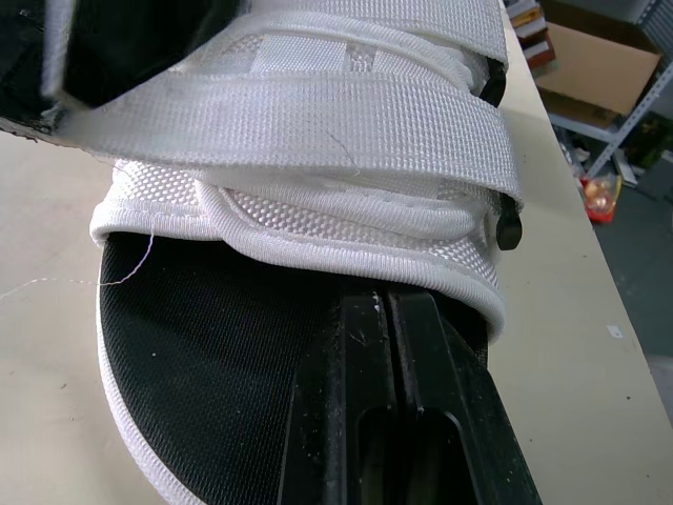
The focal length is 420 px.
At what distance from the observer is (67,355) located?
0.105m

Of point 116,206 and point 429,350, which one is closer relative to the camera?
point 429,350

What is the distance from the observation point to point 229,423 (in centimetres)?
8.5

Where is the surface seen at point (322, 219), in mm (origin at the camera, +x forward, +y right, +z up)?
(86, -3, 7)

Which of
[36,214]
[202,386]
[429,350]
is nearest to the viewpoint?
[429,350]

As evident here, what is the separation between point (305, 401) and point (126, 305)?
0.058 metres

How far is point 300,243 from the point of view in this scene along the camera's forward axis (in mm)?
84

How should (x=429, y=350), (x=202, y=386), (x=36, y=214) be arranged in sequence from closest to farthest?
1. (x=429, y=350)
2. (x=202, y=386)
3. (x=36, y=214)

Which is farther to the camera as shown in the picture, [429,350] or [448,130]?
[448,130]

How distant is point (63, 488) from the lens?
0.285 feet

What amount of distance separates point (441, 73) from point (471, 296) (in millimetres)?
60

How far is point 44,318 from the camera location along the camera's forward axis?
4.35 inches

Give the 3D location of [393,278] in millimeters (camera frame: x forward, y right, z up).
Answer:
(87, 12, -5)

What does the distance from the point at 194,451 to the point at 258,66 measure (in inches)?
3.25

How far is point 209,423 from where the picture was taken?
8.5cm

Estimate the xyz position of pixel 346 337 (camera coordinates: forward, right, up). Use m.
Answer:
(0.067, 0.001, -0.014)

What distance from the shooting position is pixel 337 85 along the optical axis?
8.8cm

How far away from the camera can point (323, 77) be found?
0.293ft

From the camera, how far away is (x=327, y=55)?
99mm

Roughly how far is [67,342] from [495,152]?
11.7 centimetres

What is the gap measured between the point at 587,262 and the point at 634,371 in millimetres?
51

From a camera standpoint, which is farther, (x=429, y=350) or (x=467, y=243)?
(x=467, y=243)
